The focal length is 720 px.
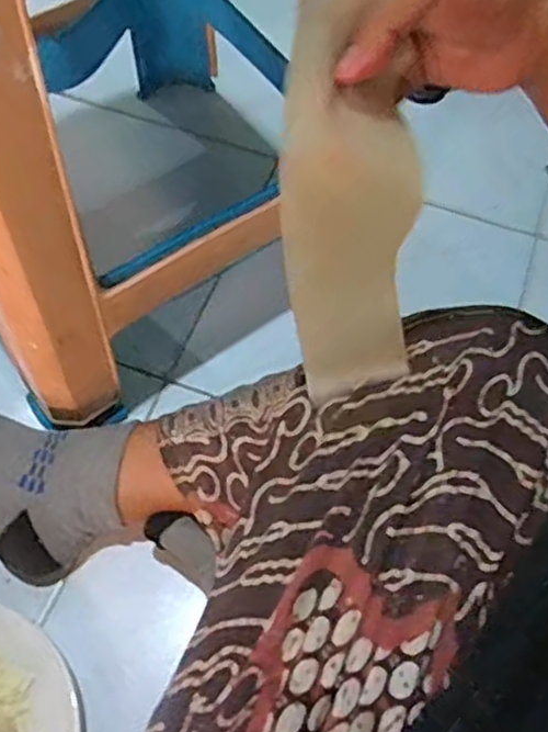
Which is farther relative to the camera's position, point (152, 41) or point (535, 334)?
point (152, 41)

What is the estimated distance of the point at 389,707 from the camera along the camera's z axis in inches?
14.77

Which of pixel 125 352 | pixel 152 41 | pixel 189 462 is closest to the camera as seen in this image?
pixel 189 462

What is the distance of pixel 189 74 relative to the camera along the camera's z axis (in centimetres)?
84.5

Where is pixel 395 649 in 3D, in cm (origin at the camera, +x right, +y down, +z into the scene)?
(6.5, 15.0, 38.6)

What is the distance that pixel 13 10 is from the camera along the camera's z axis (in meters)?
0.367

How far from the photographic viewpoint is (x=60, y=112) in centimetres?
85.8

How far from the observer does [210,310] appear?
709mm

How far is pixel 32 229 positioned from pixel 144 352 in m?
0.262

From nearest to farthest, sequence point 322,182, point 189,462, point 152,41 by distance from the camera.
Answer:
1. point 322,182
2. point 189,462
3. point 152,41

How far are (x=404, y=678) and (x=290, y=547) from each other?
94mm

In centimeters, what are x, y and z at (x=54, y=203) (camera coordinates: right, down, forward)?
(-13.9, -10.3, 46.3)

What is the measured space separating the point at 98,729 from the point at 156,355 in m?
0.327

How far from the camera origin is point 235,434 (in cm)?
53.1

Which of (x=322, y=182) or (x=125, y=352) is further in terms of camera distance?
(x=125, y=352)

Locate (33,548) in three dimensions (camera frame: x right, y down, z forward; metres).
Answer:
(-0.189, 0.143, 0.584)

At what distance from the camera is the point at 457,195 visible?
0.871 m

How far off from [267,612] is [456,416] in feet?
0.522

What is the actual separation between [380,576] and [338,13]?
0.287m

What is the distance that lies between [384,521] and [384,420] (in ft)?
0.212

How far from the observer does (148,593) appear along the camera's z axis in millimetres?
605

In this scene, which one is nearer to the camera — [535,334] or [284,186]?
[284,186]

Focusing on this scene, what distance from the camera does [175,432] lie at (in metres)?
0.555
